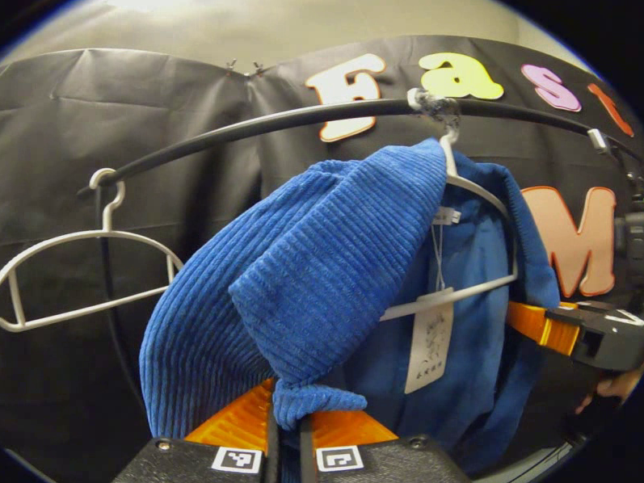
Find the real distance, not the image one, between the point at (338,207) and the point at (369,292).
A. 0.062 m
B. 0.027 m
C. 0.041 m
C
Tell me the distance from the viewpoint to the point at (270,272).
A. 0.092 m
B. 0.145 m
A
Of the point at (142,117) and the point at (369,292), which sits deeper in the scene?
A. the point at (369,292)
B. the point at (142,117)
B
Can you measure the point at (94,304) to the point at (342,69)?
A. 2.081 m
B. 0.203 m
C. 0.958 m
D. 0.441 m
C
Is it more than 0.5 m from the camera to the point at (342,69)?
A. No
B. Yes
B
Which has the larger depth value, the point at (94,304) or the point at (338,207)?
A. the point at (94,304)
B. the point at (338,207)
A
